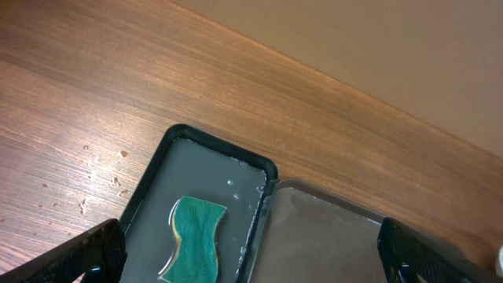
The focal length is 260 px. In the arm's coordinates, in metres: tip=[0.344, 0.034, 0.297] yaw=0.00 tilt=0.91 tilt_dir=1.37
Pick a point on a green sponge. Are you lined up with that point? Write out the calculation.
Green sponge: pixel (192, 267)
Spot straight below the gripper: (198, 249)
Gap right in the image ≈ -0.006 m
Gap up in the image ≈ -0.022 m
Image right, in the arm's axes = (cos(yaw), sin(yaw)) = (cos(0.00), sin(0.00)) = (1.000, 0.000)
Image up, in the arm's axes = (-sin(yaw), cos(yaw)) = (0.000, 1.000)
Move = gap right · image right + gap up · image up = -0.006 · (1.000, 0.000) + (-0.022) · (0.000, 1.000) = (-0.006, -0.022) m
Goal = tip + move = (0.344, 0.034) + (-0.006, -0.022) = (0.338, 0.012) m
Distance to move = √((-0.006)² + (-0.022)²) = 0.023 m
Lined up (within 0.02 m)? 0.023 ≥ 0.02, so no
